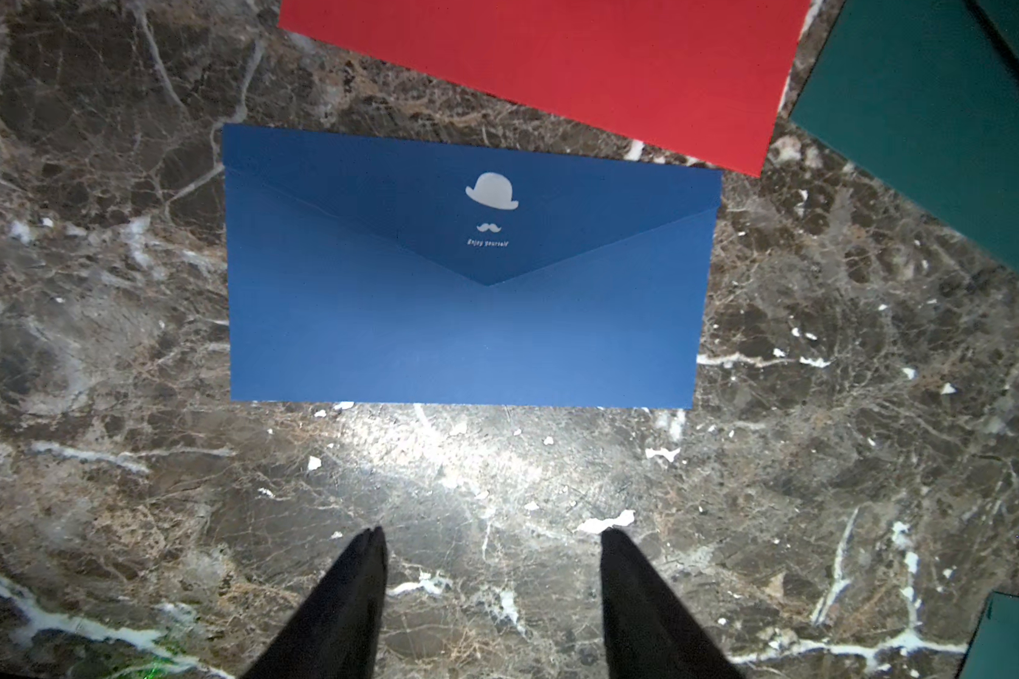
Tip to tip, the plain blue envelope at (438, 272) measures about 8.6 inches.
